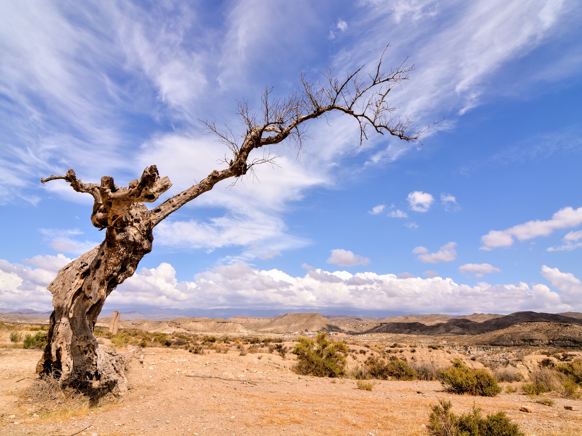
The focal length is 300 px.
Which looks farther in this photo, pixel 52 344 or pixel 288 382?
pixel 288 382

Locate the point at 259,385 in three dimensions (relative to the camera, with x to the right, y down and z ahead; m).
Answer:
(-0.94, 4.99, 8.84)

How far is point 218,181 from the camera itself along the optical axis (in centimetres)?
759

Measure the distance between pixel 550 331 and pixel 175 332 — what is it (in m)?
49.3

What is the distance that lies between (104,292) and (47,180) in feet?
8.36

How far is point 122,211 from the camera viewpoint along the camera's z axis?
19.3ft

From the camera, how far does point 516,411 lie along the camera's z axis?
23.2 feet

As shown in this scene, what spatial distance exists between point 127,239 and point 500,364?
22422mm

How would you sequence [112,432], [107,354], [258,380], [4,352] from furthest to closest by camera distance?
1. [4,352]
2. [258,380]
3. [107,354]
4. [112,432]

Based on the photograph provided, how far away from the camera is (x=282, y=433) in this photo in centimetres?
501

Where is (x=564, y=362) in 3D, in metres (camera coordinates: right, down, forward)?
(16.57, 8.78, 17.98)

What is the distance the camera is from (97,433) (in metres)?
4.69

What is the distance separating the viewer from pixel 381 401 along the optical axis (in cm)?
767

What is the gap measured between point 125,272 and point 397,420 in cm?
653

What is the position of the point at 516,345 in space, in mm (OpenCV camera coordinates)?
(26935, 15192, 35373)

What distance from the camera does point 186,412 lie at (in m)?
5.92

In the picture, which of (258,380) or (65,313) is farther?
(258,380)

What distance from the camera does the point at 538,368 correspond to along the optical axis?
54.1 ft

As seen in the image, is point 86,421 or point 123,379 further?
point 123,379

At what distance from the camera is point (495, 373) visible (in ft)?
45.2

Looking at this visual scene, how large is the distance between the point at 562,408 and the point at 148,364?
39.3 feet

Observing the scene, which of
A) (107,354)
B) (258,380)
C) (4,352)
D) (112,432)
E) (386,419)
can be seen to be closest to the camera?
(112,432)

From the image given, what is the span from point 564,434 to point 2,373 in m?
12.4
